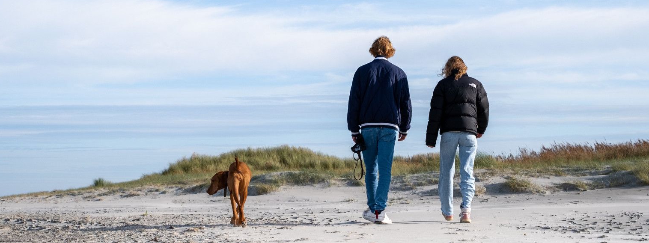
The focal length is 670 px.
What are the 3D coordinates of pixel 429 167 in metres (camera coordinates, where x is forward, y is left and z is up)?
(14.66, -2.27, -1.01)

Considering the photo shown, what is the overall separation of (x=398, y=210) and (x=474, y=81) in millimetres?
2834

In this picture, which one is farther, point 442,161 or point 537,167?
point 537,167

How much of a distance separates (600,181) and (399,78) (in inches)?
229

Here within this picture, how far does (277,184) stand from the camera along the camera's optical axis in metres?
13.2

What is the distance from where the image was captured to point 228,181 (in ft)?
22.1

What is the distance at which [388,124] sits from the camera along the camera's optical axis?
22.5 feet

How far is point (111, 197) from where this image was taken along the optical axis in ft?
46.5

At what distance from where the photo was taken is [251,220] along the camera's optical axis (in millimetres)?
7870

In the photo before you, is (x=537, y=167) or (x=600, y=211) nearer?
(x=600, y=211)

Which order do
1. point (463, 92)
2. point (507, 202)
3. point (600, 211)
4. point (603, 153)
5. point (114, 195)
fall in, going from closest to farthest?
point (463, 92) < point (600, 211) < point (507, 202) < point (114, 195) < point (603, 153)

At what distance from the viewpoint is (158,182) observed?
15624mm

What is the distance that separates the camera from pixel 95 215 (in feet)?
31.9

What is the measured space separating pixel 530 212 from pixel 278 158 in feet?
41.2

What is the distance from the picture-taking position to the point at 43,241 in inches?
246

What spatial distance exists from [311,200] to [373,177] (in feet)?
14.9

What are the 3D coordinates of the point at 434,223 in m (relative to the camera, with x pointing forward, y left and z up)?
(6.93, -1.13, -1.05)

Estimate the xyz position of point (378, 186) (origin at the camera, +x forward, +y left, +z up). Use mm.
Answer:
(7058, -566, -683)

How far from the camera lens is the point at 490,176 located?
1207cm

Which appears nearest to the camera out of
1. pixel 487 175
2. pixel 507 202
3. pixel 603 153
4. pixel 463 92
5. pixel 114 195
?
pixel 463 92

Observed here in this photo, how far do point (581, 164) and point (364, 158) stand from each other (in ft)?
25.5

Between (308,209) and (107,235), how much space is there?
3740mm

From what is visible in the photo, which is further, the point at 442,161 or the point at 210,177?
the point at 210,177
